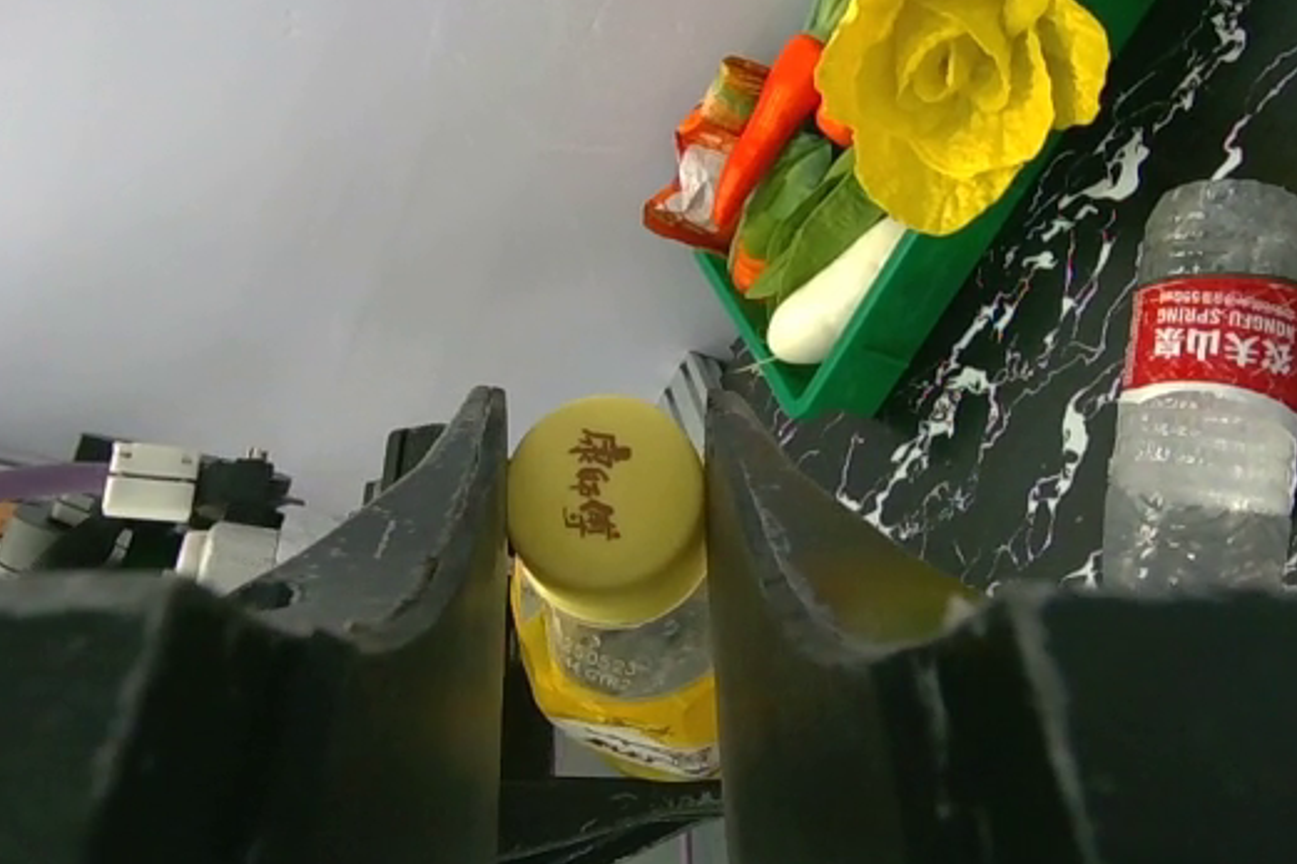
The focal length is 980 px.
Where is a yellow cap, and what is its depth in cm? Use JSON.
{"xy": [606, 471], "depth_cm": 12.7}
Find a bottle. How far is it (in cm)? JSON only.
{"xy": [1213, 377], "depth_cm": 37.3}
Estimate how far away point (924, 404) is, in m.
0.593
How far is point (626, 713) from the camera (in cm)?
18.7
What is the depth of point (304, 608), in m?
0.070
